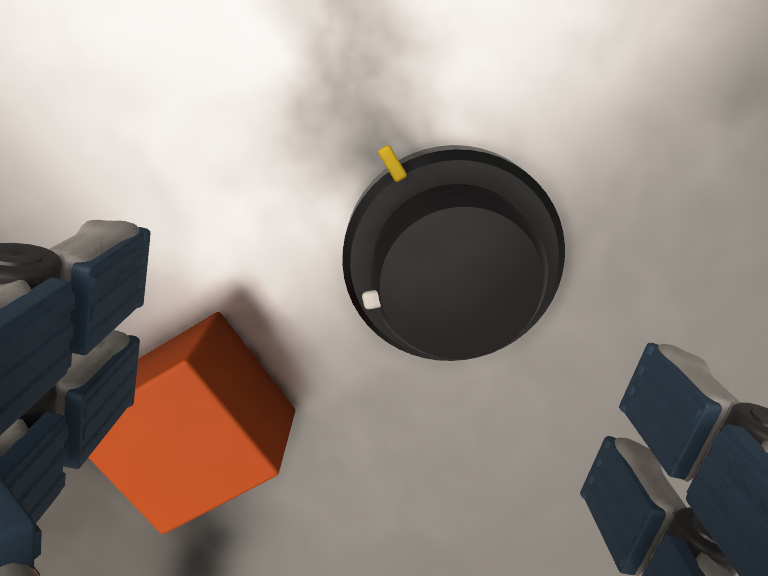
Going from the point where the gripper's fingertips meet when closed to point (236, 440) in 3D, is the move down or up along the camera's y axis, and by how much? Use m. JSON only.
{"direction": "down", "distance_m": 0.047}

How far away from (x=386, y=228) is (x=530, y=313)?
0.07 metres

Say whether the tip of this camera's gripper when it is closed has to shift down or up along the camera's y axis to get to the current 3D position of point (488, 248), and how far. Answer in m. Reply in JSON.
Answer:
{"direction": "up", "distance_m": 0.037}

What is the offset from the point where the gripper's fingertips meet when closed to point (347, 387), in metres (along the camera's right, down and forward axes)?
(-0.020, 0.032, 0.169)

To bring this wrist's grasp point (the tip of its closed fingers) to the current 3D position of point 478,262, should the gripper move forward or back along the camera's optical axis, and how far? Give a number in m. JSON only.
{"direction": "forward", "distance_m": 0.090}

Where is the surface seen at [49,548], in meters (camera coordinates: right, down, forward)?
(-0.204, 0.159, 0.358)

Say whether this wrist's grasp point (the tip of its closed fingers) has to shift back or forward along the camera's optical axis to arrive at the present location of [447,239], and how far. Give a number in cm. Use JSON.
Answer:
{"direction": "forward", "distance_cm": 8.8}

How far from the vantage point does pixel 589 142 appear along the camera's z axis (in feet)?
0.88

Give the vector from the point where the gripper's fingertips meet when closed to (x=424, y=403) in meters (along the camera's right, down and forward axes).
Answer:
(0.022, 0.042, 0.172)

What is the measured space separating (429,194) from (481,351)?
0.234 feet

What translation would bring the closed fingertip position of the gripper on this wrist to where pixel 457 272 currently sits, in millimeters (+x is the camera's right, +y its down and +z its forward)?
(30, -27, 91)

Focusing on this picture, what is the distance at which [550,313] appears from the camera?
30.0 cm

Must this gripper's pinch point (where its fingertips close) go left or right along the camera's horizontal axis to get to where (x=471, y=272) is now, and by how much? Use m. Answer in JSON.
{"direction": "right", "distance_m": 0.035}

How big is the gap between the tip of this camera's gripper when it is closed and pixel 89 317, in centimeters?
6.8

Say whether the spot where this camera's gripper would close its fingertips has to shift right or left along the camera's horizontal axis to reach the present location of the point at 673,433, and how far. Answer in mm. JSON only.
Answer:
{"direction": "right", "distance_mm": 62}

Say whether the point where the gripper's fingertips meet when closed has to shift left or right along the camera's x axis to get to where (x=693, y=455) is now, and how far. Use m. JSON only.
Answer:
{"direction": "right", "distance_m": 0.064}

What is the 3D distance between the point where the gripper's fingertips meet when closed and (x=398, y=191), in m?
0.13

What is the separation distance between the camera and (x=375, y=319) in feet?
0.93

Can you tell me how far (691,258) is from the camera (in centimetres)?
28.9

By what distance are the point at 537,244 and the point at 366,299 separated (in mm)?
75
